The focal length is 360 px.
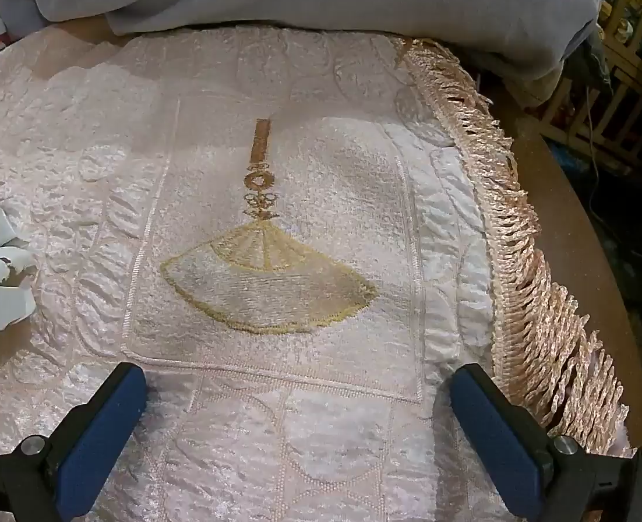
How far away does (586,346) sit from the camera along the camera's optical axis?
0.302 ft

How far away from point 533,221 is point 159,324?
154 millimetres

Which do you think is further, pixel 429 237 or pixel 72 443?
pixel 429 237

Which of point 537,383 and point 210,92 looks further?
point 210,92

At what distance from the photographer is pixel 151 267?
114 mm

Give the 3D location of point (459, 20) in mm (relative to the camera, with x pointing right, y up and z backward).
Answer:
(80, 134, -157)

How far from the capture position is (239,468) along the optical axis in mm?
76

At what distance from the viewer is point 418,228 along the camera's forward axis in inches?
4.71

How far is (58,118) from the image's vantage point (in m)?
0.170

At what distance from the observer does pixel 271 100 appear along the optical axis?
0.530ft

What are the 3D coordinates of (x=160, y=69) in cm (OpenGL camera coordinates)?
(-9.6, 11.9, -18.3)

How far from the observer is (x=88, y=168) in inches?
5.62

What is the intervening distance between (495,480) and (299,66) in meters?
0.192

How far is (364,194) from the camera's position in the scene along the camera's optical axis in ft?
0.419

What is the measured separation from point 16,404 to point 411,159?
0.556 ft

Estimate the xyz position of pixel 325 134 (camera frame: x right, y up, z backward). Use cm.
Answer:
(0.2, 5.3, -14.5)

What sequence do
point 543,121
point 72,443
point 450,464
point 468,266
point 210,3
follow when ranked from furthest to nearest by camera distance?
point 543,121 > point 210,3 > point 468,266 > point 450,464 > point 72,443

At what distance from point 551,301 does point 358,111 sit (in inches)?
4.43

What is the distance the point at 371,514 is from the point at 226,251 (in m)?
0.091

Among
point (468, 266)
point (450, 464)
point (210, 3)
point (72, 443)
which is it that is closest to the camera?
point (72, 443)

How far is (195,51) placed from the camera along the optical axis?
0.591 feet

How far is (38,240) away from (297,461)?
134 millimetres

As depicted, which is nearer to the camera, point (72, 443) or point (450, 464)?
point (72, 443)
